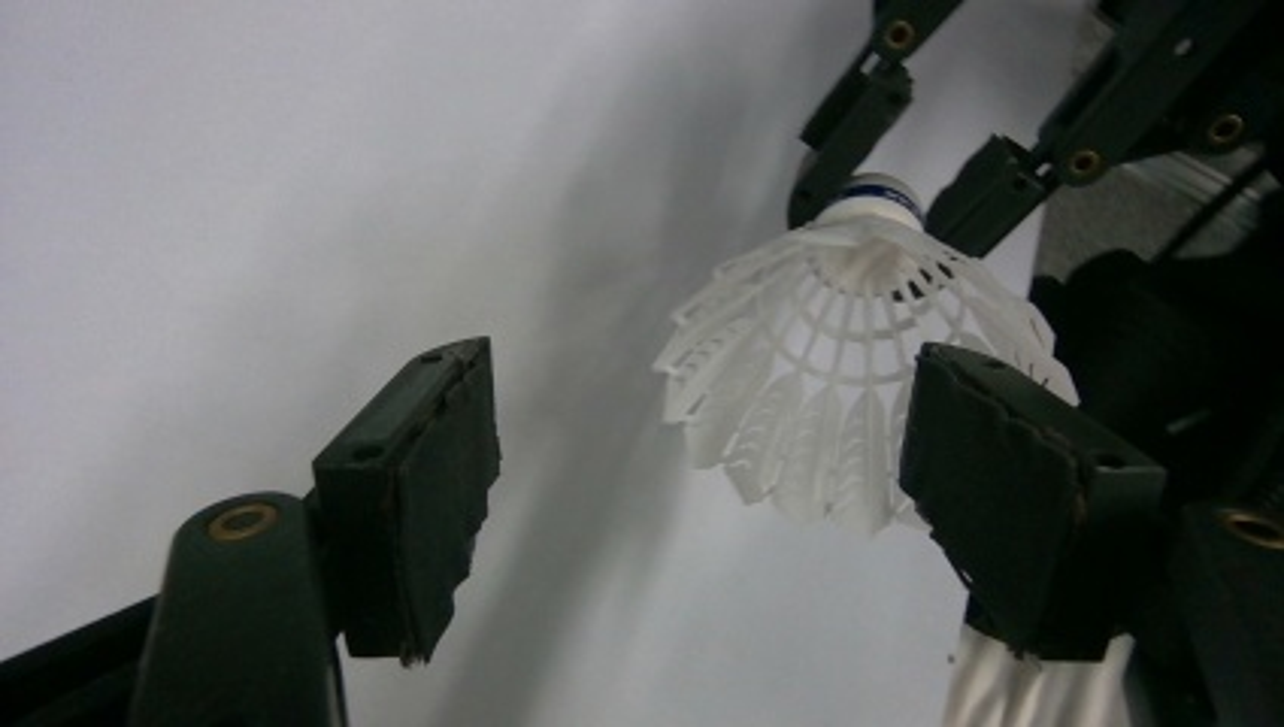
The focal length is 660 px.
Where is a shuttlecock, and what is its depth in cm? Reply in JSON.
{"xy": [825, 389], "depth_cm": 14.6}
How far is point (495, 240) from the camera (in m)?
0.211
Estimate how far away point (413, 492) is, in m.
0.072
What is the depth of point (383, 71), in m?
0.221
